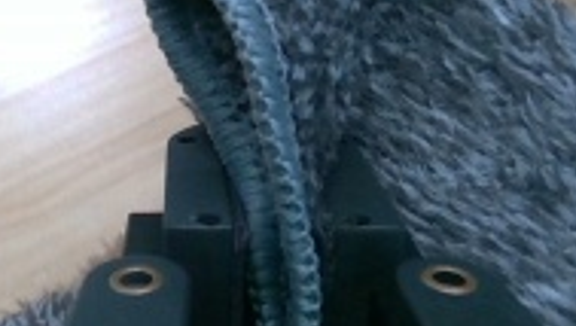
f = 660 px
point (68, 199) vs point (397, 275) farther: point (68, 199)
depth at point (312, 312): 88 mm
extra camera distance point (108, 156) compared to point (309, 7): 145 mm
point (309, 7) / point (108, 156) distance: 164 mm
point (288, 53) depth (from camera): 98 mm
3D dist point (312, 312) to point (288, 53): 37 mm
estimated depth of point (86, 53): 285 mm
